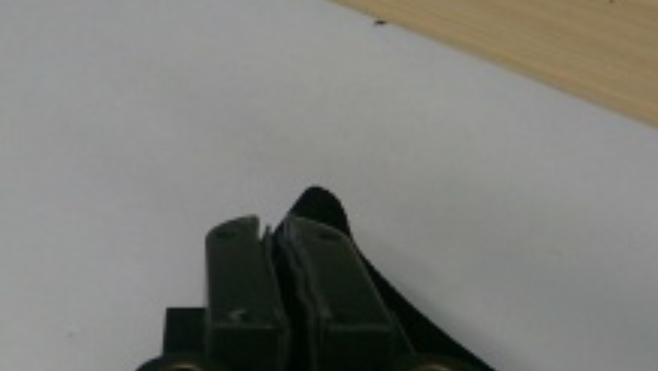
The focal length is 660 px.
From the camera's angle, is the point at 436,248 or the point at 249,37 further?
the point at 249,37

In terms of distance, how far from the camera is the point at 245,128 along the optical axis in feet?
0.588

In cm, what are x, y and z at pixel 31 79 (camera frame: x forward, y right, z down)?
(19.3, -9.2, -3.3)

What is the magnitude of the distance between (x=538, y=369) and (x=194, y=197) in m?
0.086

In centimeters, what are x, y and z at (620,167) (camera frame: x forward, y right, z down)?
(17.0, 6.7, -0.4)

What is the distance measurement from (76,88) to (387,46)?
0.093 metres

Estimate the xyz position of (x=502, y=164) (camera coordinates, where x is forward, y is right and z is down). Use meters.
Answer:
(0.170, 0.041, -0.005)

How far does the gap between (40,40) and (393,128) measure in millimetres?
118

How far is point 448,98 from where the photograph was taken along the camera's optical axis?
0.186 meters

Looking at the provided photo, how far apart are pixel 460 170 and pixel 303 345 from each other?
98 mm

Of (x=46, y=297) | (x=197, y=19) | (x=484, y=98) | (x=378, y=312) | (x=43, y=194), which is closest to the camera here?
(x=378, y=312)

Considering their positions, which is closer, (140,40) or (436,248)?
(436,248)

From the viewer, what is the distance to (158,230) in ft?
0.515

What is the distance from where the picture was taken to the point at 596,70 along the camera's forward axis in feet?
0.738

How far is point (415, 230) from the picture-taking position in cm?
15.7

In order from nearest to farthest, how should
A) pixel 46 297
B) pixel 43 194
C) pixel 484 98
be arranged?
pixel 46 297, pixel 43 194, pixel 484 98

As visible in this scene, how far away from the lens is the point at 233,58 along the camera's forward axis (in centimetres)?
19.7

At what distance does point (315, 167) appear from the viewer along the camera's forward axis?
0.170m

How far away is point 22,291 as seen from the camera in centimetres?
14.5

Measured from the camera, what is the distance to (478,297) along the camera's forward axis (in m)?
0.146

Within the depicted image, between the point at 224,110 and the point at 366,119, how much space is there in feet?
0.128

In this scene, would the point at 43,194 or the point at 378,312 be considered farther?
the point at 43,194

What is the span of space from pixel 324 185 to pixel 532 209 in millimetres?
48
